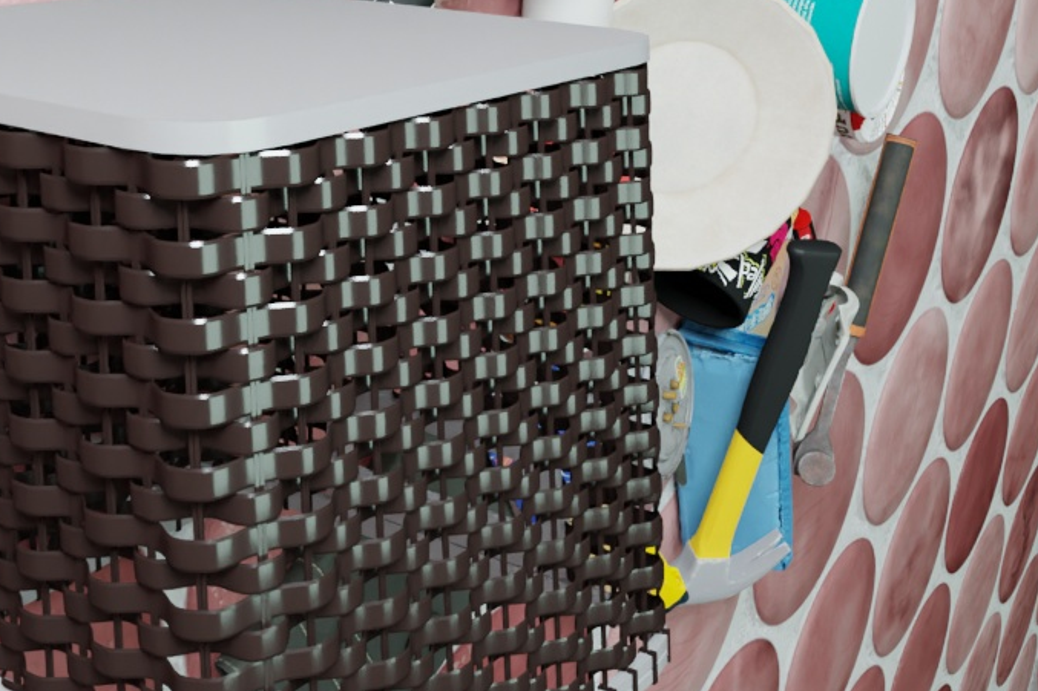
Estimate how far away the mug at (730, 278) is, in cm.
100.8
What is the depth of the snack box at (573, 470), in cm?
90.1
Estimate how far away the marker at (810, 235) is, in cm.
124.7
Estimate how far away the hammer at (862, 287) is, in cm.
125.6
